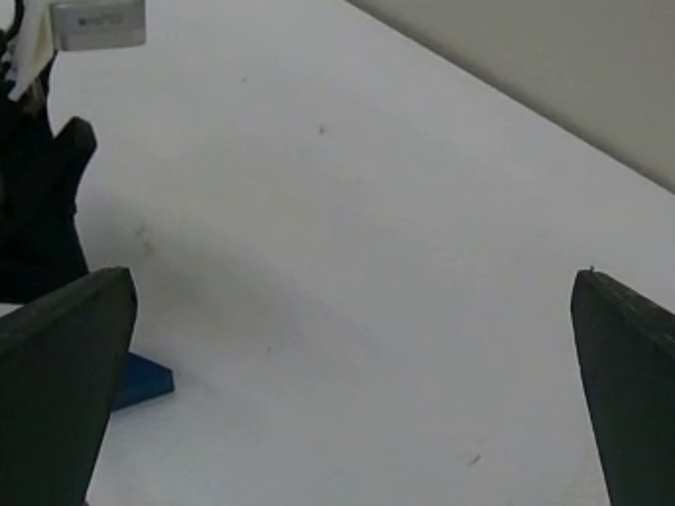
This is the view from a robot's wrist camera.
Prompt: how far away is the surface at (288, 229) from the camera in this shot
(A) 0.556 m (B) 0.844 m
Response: A

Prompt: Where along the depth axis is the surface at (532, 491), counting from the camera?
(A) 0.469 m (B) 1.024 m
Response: A

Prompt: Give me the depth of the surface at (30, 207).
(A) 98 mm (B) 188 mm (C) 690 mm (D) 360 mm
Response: D

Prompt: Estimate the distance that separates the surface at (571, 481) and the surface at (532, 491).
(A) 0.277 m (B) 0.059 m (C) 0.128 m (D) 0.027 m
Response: D

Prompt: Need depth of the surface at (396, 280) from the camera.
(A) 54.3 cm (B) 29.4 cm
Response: A

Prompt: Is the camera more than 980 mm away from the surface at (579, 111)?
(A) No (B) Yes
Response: A

